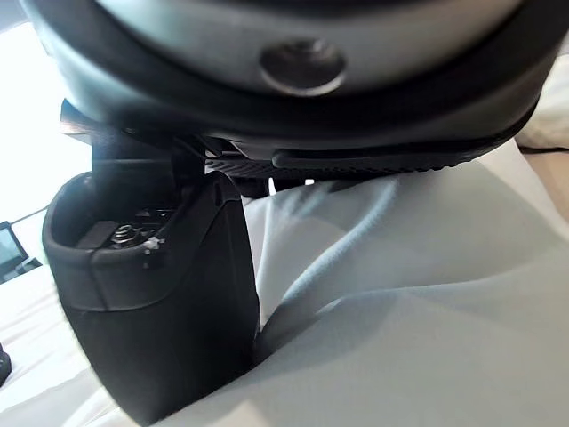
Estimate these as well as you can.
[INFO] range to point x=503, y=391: 6.1 cm
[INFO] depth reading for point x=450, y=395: 6.1 cm
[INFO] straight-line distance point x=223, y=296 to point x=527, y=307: 8.5 cm
